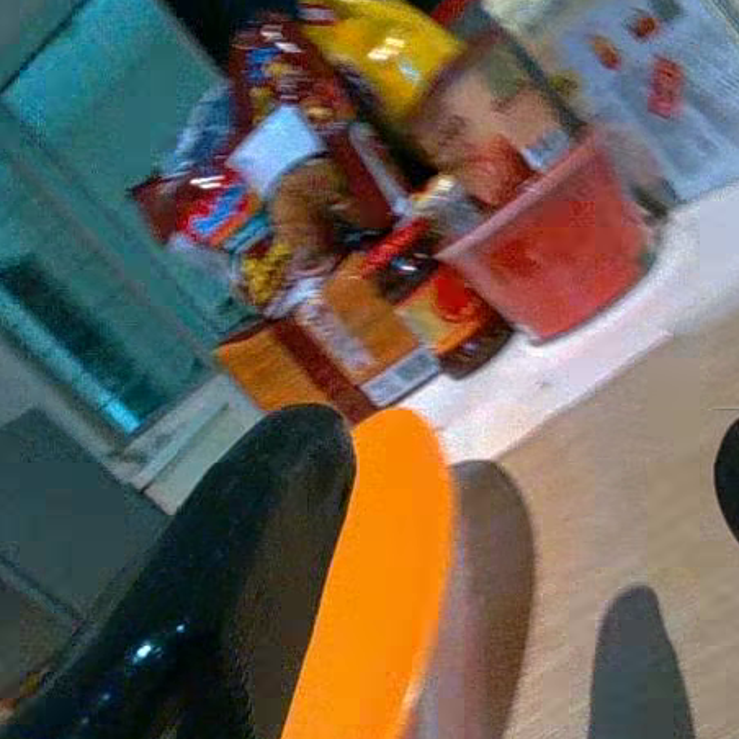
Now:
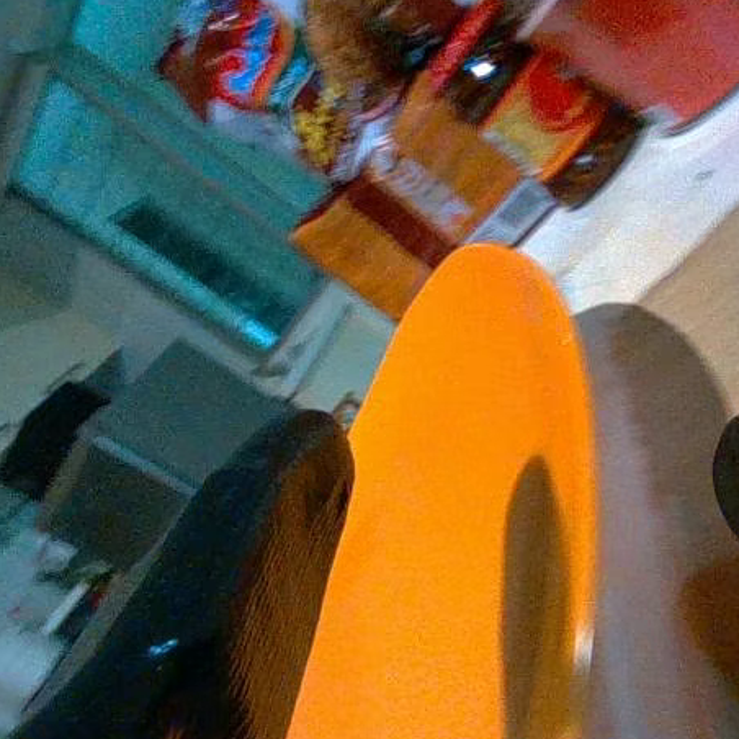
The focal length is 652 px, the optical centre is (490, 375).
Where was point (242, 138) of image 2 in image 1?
[194, 262]
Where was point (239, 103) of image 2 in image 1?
[199, 240]
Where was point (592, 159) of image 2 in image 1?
[475, 347]
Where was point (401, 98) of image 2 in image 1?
[336, 267]
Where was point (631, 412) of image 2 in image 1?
[467, 541]
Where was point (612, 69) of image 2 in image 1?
[496, 295]
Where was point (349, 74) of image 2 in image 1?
[298, 240]
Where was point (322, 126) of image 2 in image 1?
[266, 273]
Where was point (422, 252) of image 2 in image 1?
[327, 386]
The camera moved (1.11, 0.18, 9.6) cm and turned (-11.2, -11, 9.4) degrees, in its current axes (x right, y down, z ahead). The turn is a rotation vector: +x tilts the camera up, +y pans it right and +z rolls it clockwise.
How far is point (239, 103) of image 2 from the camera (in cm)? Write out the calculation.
Same point in image 1: (199, 240)
Lens distortion: small
Without the rotation = (199, 240) rotated by (11.2, 11, -9.4) degrees = (300, 154)
Disparity in x = 300 - 239 = 61 px
Pixels from centre = 300 - 490 = -190 px
Depth = (focal length * move right - pixels from centre * move ahead) / disparity = (652 * 1.11 - (-190) * 9.6) / 61 = (723.72 - (-1824)) / 61 = 2547.72 / 61 = 41.8 cm
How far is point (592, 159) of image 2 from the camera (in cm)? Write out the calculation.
Same point in image 1: (475, 347)
Lens distortion: small
Without the rotation = (475, 347) rotated by (11.2, 11, -9.4) degrees = (587, 208)
Disparity in y = 208 - 159 = 49 px
Pixels from centre = 208 - 375 = -167 px
Depth = (focal length * move down - pixels from centre * move ahead) / disparity = (652 * 0.18 - (-167) * 9.6) / 49 = (117.36 - (-1603.2)) / 49 = 1720.56 / 49 = 35.1 cm
